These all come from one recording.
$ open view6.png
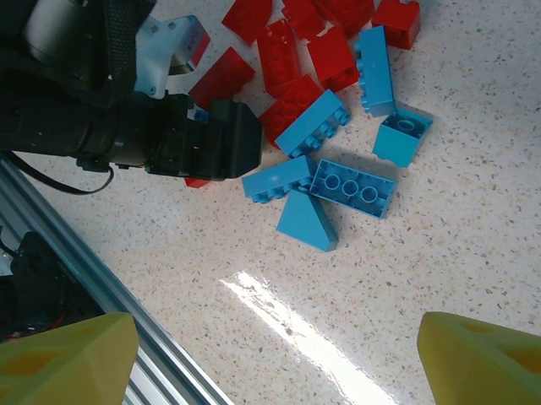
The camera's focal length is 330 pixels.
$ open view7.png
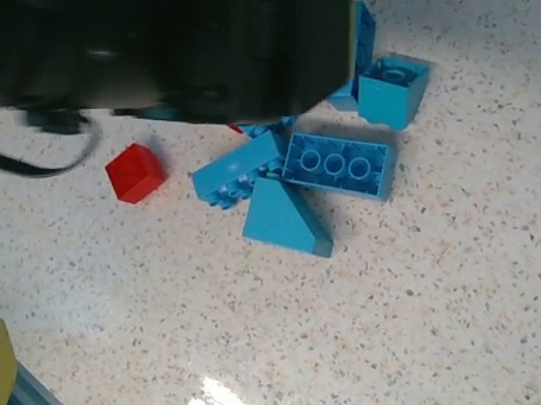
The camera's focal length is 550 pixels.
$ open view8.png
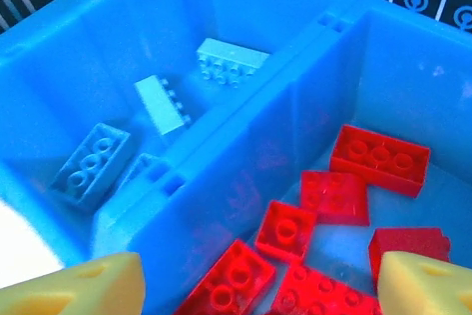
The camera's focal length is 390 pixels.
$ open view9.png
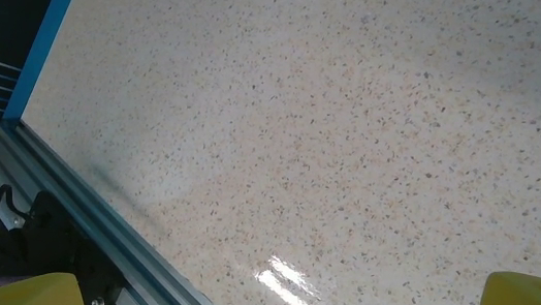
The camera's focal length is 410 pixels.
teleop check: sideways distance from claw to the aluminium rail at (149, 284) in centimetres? 12.9 left
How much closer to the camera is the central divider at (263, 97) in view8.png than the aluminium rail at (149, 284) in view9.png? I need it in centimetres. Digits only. 20.4
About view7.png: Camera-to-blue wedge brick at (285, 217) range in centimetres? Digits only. 32.6
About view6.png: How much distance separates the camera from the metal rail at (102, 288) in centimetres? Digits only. 40.8
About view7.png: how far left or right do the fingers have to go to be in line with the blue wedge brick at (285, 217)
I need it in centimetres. 0.5 right
